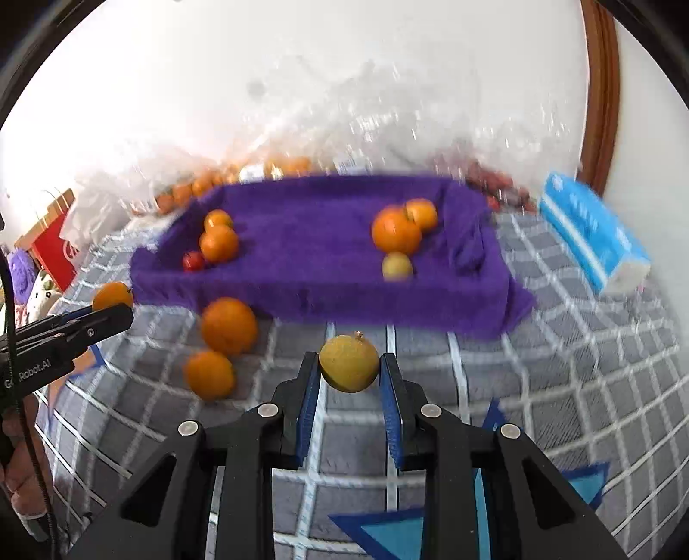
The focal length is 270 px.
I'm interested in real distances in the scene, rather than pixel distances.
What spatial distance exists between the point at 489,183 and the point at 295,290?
1.011 feet

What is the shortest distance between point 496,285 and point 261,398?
17.2cm

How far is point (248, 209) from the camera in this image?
13.06 inches

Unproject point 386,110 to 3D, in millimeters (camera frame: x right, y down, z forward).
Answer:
(49, -239, 285)

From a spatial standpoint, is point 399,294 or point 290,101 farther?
point 290,101

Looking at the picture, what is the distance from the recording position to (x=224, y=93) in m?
0.360

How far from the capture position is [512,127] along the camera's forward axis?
0.331m

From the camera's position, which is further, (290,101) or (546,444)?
(290,101)

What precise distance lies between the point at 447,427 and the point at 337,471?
0.083m

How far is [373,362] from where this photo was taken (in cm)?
11.2

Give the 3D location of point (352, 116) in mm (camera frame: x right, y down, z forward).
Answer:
(4, -253, 319)

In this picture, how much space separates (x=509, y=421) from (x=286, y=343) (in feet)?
0.517

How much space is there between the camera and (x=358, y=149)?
327 millimetres

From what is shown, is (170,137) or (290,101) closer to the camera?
(290,101)

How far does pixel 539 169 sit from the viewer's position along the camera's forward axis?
0.327 m

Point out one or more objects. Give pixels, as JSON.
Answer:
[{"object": "blue tissue pack", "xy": [594, 237]}]

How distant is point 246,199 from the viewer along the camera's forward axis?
33.4 centimetres

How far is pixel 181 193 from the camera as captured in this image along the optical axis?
1.287ft
